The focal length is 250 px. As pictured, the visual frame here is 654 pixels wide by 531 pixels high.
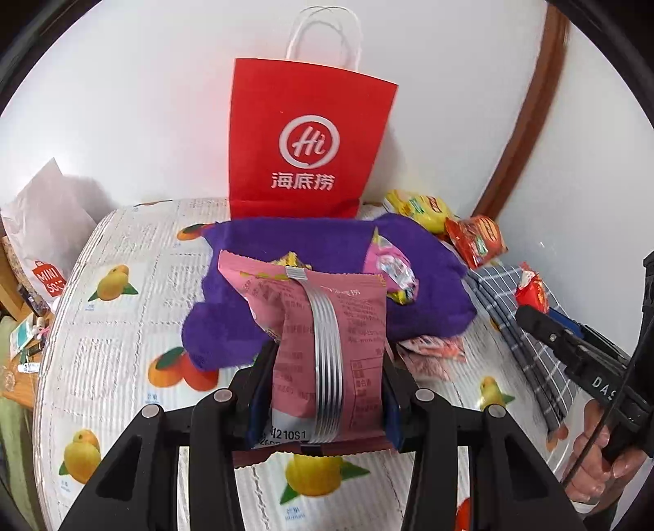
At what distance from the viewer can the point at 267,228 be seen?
0.361 metres

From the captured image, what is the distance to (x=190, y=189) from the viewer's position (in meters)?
0.426

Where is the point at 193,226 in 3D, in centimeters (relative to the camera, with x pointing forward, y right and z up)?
(38.2, -22.1, 9.9)

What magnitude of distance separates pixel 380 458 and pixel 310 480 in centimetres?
7.2

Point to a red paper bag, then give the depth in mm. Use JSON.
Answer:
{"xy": [307, 143], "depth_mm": 315}

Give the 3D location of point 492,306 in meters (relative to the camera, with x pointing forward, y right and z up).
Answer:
(0.364, 0.294, -0.039)

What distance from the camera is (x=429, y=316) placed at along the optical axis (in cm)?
32.2

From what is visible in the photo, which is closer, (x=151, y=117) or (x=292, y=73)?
(x=292, y=73)

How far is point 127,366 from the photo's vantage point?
20.3cm

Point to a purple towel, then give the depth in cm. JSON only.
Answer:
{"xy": [429, 294], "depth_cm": 35.5}

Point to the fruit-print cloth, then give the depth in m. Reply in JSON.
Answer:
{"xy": [123, 327], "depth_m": 0.231}

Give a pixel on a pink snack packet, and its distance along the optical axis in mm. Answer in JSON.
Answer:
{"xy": [327, 351], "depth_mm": 84}

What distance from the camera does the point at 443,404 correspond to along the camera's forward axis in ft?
0.220

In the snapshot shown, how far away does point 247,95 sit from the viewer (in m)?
0.240

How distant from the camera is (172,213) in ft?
1.293

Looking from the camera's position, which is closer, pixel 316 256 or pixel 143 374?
pixel 143 374

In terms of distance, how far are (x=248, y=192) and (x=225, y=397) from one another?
0.348 m

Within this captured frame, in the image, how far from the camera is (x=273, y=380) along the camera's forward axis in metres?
0.082

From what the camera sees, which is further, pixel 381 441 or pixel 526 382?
pixel 526 382

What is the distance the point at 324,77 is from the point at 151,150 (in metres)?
0.333
